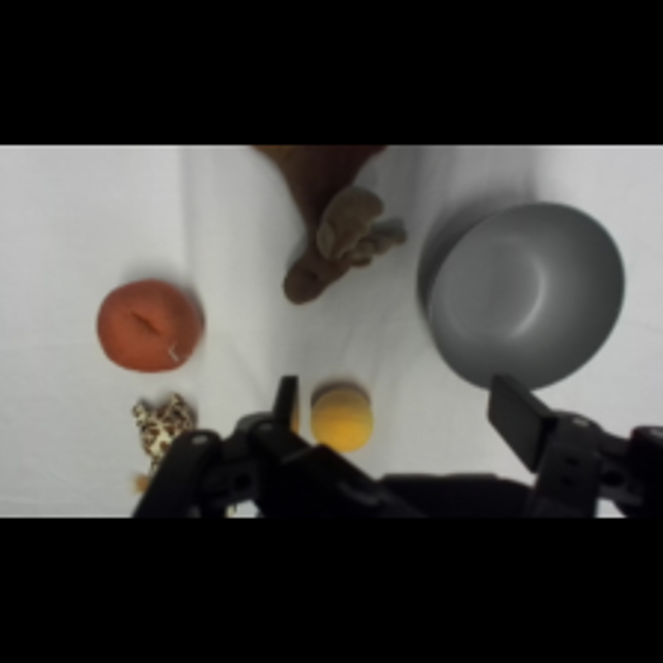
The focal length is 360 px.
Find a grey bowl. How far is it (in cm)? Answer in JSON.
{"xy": [531, 294], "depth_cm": 37.9}
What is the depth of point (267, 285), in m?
0.380
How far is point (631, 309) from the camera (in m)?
0.392
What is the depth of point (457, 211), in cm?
35.9
